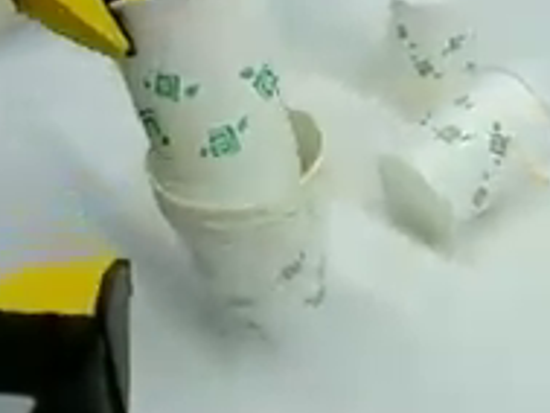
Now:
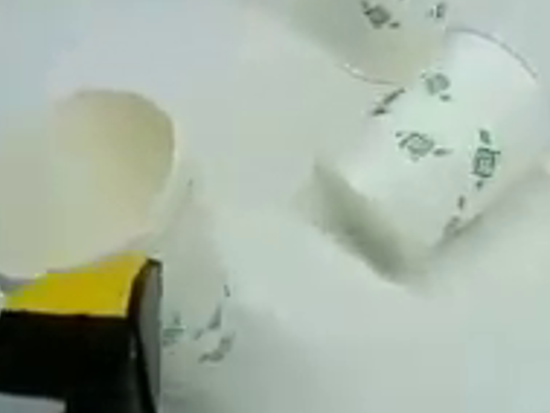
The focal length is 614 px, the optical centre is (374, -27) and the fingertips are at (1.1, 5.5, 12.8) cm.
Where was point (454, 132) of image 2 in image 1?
[475, 125]
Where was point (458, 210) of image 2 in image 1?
[483, 182]
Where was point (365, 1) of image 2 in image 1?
[414, 56]
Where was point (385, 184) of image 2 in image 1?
[436, 164]
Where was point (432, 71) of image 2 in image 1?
[460, 95]
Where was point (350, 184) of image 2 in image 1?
[410, 165]
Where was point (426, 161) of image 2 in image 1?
[456, 144]
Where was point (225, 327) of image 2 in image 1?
[307, 280]
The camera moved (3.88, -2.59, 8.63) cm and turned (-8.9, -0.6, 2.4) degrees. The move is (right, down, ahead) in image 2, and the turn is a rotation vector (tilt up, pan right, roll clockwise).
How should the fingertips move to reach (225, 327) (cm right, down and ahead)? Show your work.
Same point in image 1: (307, 280)
Lens distortion: too large to triangulate
Estimated depth ≈ 18.9 cm
Right of the camera ≈ -5.4 cm
Down from the camera ≈ 12.7 cm
From the fingertips = (right, down, depth) - fingertips = (-5.4, 12.7, 18.9) - (1.1, 5.5, 12.8) = (-6.5, 7.2, 6.1) cm
If I closed now, would that point be between the fingertips? no
